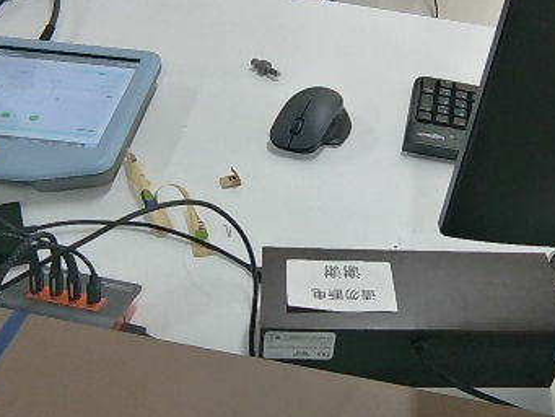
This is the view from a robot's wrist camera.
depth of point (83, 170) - 69.9 cm
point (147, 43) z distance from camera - 92.5 cm
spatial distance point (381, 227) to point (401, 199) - 4.7 cm
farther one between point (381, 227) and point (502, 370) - point (381, 227)
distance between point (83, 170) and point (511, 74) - 42.7 cm
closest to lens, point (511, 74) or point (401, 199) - point (511, 74)
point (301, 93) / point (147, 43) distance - 23.5 cm
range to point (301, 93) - 80.2 cm
